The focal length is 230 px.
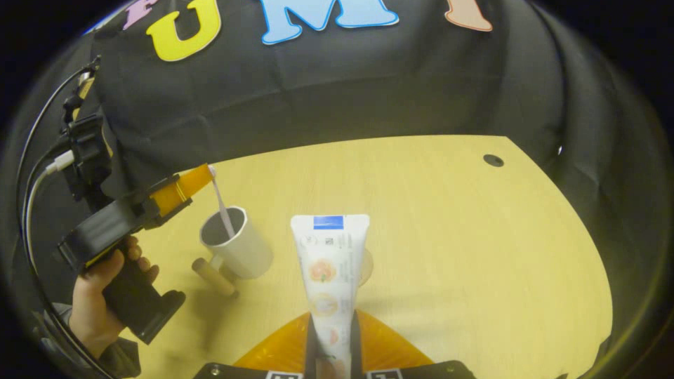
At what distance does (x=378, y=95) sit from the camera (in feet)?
1.862

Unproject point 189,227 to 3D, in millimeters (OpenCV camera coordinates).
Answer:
(-331, 84, 423)

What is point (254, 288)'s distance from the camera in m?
0.271

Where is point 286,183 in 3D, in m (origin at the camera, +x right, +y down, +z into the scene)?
(-0.113, -0.017, 0.502)

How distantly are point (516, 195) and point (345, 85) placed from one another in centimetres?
51.1

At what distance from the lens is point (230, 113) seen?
2.046 feet

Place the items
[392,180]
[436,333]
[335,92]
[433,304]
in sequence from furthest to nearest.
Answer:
[335,92] > [392,180] > [433,304] > [436,333]

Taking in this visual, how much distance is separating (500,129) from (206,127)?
3.117ft

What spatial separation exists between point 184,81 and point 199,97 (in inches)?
3.89

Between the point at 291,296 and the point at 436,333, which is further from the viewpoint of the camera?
the point at 291,296

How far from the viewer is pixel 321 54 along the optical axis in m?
0.503

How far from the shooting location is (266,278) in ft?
0.928

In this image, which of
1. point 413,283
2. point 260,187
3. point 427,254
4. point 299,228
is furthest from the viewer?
point 260,187

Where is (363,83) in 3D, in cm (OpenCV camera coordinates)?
(7.1, -32.8, 55.0)

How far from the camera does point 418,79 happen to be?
1.693ft

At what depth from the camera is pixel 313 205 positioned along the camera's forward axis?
42.2cm

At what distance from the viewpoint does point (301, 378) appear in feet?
0.180

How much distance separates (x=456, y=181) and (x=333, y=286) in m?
0.404

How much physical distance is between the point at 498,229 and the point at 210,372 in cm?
40.3

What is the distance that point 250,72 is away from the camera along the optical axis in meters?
0.542

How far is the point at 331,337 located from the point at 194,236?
408 millimetres

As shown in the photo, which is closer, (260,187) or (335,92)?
(260,187)

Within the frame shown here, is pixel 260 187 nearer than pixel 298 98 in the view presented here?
Yes
